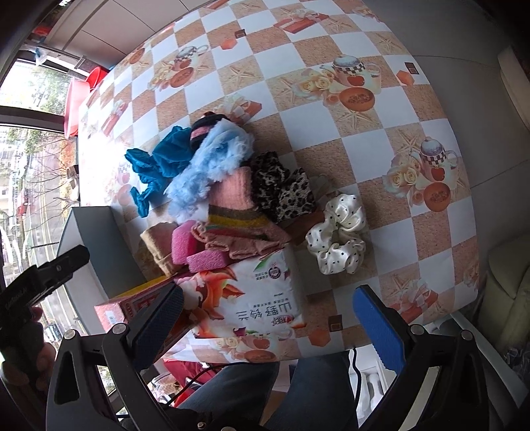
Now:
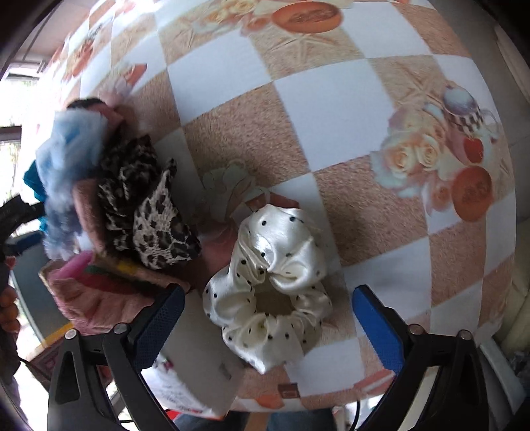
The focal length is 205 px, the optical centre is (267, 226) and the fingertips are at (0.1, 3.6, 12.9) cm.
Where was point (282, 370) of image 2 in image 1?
[332, 303]
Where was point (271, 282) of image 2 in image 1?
[339, 230]
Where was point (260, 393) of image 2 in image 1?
[314, 328]
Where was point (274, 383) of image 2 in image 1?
[326, 316]
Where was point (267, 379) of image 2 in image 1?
[321, 313]
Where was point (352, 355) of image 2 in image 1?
[376, 290]
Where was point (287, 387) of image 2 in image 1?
[335, 319]
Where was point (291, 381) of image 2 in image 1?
[338, 313]
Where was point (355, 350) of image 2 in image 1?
[377, 283]
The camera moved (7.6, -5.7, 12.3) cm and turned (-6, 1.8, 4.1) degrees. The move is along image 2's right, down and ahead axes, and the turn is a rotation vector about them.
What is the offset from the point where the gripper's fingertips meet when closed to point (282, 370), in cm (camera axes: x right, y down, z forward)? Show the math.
In image 1: (332, 303)
Lens distortion: too large to triangulate
Depth by eye ≈ 14.9 cm
Right of the camera ≈ 1.3 cm
Down from the camera ≈ 12.8 cm
From the fingertips = (right, down, depth) − fingertips = (1.3, 12.8, 14.9) − (0.1, 3.6, 12.9) = (1.2, 9.2, 2.0) cm
Between the fingers? no
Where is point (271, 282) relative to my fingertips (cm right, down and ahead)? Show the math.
In image 1: (339, 230)
Lens distortion: small
With the camera's turn undone = (339, 230) rotated by (6, -1.8, -4.1) degrees = (331, 204)
Parallax in y = 204 − 282 = -78 px
Pixels from centre = 204 − 226 = -22 px
Depth = (focal length × move down − pixels from centre × move ahead) / parallax = (205 × (-5.7) − (-22) × 12.3) / (-78) = (-1168.5 − (-270.6)) / (-78) = -897.9 / (-78) = 11.5 cm
Right of the camera = (x − centre x) × depth / focal length = (271 − 267) × 11.5 / 205 = 0.2 cm
Down from the camera = (y − centre y) × depth / focal length = (282 − 226) × 11.5 / 205 = 3.1 cm
From the fingertips = (right, down, depth) − fingertips = (0.2, 3.1, 11.5) − (0.1, 3.6, 12.9) = (0.1, -0.5, -1.4) cm
Between the fingers? yes
